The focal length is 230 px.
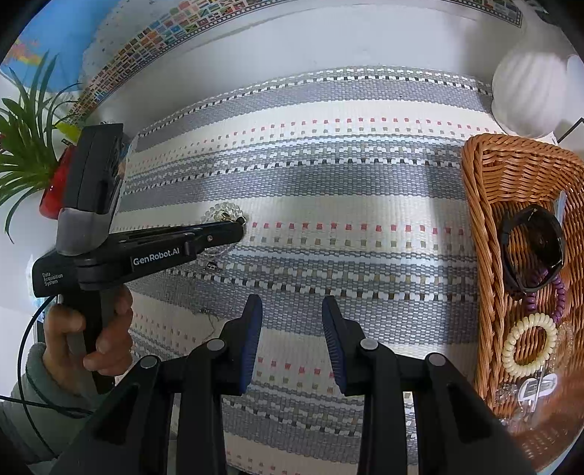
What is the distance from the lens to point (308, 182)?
217 mm

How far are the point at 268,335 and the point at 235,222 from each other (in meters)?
0.11

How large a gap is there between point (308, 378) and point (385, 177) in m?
0.19

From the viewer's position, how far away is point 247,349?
77 mm

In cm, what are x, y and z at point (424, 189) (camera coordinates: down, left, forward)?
(-4.3, -11.8, 17.8)

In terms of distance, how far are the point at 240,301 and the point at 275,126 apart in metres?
0.20

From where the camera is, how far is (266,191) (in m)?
0.23

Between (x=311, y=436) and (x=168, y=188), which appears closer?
(x=311, y=436)

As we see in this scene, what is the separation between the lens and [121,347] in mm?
128

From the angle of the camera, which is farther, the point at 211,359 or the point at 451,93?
the point at 451,93

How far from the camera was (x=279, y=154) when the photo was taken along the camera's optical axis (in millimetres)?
238

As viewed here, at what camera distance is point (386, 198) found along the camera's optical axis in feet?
0.62

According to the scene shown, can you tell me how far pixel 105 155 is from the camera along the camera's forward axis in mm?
96

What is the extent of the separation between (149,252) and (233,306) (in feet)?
0.37

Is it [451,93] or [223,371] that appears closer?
[223,371]

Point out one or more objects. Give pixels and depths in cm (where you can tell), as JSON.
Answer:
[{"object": "wicker basket", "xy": [479, 203], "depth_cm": 10.1}, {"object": "cream coil bracelet", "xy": [529, 345]}, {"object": "black bracelet", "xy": [532, 249]}]

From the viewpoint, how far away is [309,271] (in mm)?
191

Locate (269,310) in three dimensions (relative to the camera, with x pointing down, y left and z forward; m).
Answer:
(0.064, 0.019, 0.192)
